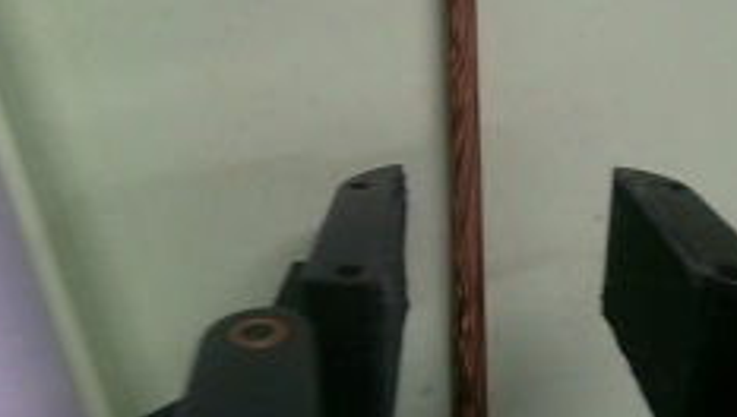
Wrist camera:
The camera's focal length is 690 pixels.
Next, the distance between pixel (729, 20) and pixel (33, 33).
(a) 13.8 centimeters
(b) 8.7 centimeters
(c) 21.7 centimeters
(d) 34.1 centimeters
Answer: (a)
Assess if pixel (286, 251) is at a larger distance from the camera than pixel (729, 20).
(a) Yes
(b) No
Answer: (b)
So how far away from us is pixel (185, 86) in this picture?
(a) 10.8 centimeters
(b) 21.0 centimeters
Answer: (a)
Compute the norm of the vector from pixel (542, 386) to pixel (428, 263).
(a) 2.9 centimeters
(b) 8.1 centimeters
(c) 13.5 centimeters
(d) 4.8 centimeters
Answer: (a)
Is pixel (428, 263) less than 5 centimeters from the camera?
(a) Yes
(b) No
Answer: (b)
Tell me the distance from the viewpoint to pixel (86, 71).
(a) 20.6 centimeters
(b) 7.4 centimeters
(c) 14.7 centimeters
(d) 10.4 centimeters
Answer: (d)
the depth at pixel (542, 386)?
(a) 2.9 centimeters
(b) 5.7 centimeters
(c) 11.4 centimeters
Answer: (c)
